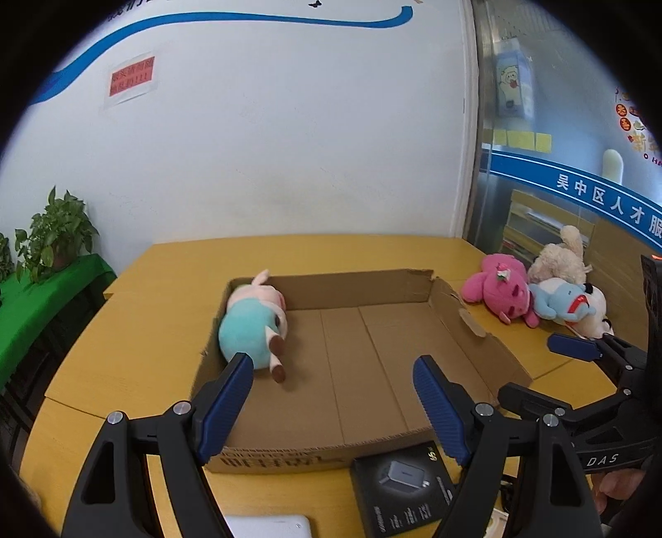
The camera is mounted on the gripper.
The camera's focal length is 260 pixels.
Not the pixel distance, the real one: how far is pixel (436, 216) from pixel (317, 495)?
Answer:
~105.7 cm
51 cm — is pixel (317, 495) closer than that to the camera?
Answer:
yes
Can you estimate how far pixel (339, 466) is from pixel (479, 127)?
Answer:
~121.6 cm
